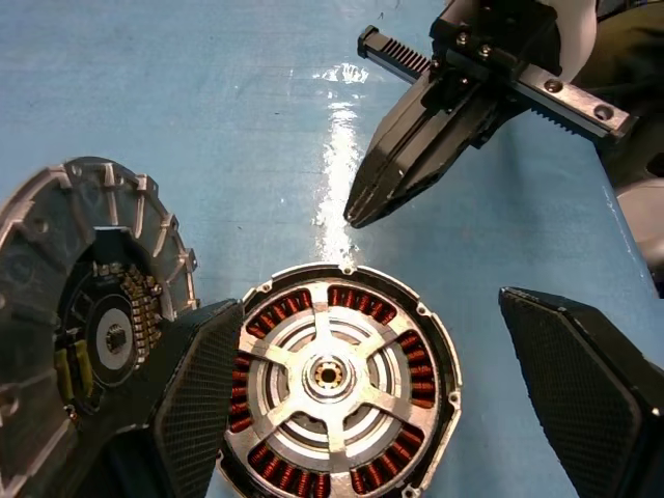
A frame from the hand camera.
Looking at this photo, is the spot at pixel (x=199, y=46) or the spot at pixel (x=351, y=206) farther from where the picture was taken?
The spot at pixel (x=199, y=46)
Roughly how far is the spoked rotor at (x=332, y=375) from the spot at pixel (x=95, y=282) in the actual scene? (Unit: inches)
3.4in
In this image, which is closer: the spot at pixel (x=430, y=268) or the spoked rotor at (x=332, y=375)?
The spoked rotor at (x=332, y=375)
